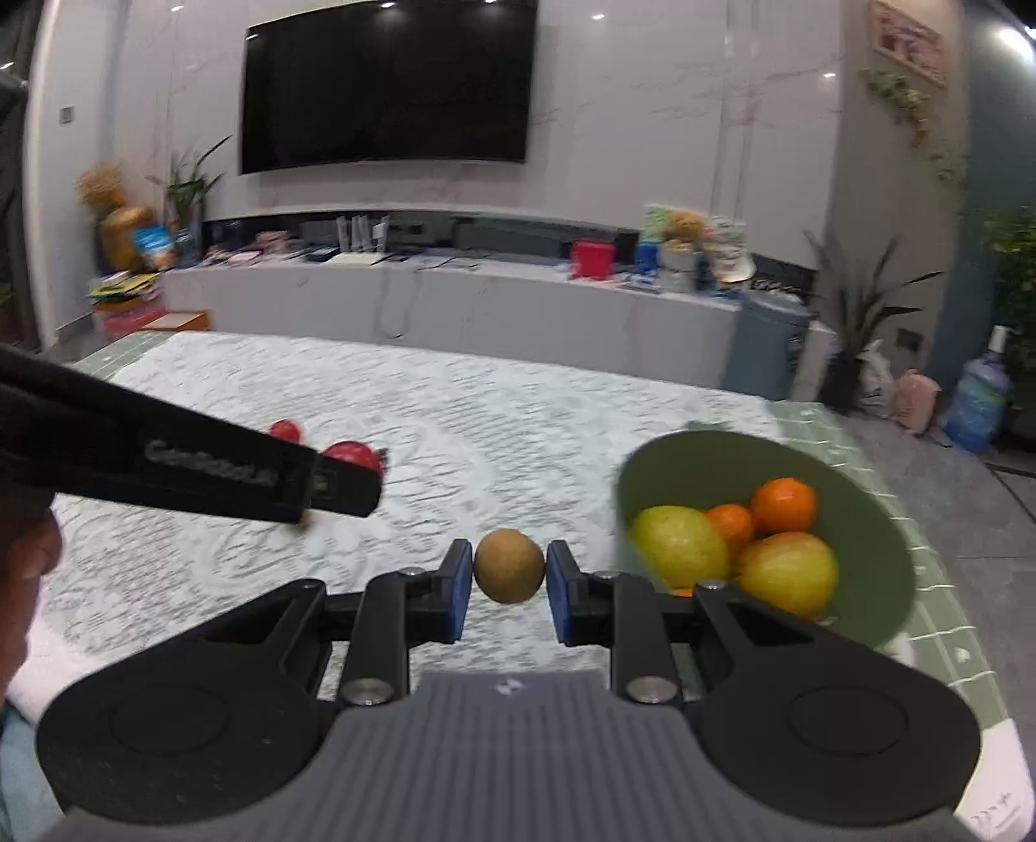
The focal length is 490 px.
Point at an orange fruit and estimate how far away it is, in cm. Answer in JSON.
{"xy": [782, 504], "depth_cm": 28.6}
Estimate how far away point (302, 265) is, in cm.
165.4
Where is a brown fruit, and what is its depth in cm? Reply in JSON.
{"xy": [509, 562], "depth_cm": 14.4}
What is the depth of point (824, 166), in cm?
139.2
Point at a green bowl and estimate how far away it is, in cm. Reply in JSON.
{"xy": [699, 469], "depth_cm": 32.4}
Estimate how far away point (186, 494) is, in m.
0.078
